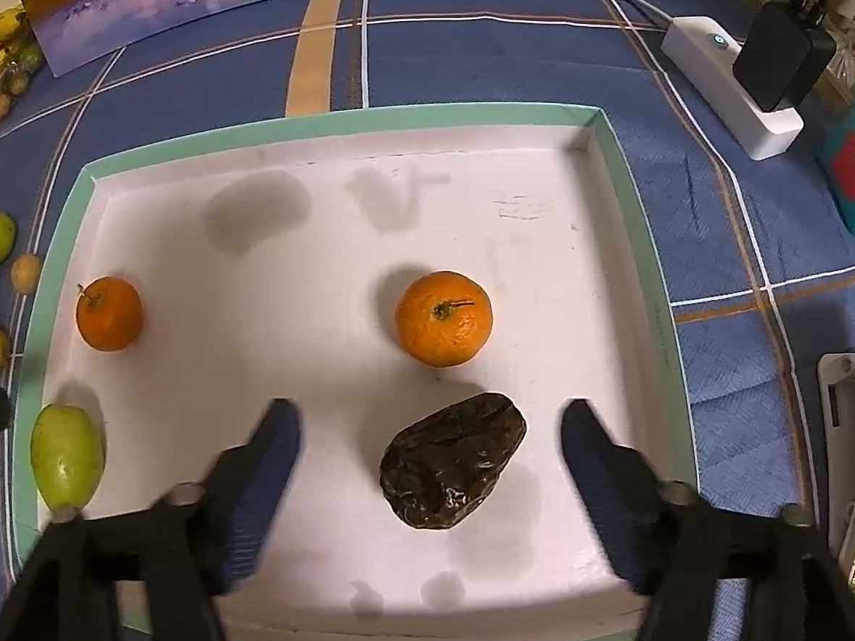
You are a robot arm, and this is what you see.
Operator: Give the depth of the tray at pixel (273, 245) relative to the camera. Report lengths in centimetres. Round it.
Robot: The distance between the lens and the tray at pixel (273, 245) is 20 centimetres.
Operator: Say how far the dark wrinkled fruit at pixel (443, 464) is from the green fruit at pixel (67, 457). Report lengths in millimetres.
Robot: A straight line from the dark wrinkled fruit at pixel (443, 464) to the green fruit at pixel (67, 457) would be 160 millimetres long.
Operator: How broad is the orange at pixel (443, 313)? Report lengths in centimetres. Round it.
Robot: The real width of the orange at pixel (443, 313) is roughly 3 centimetres.
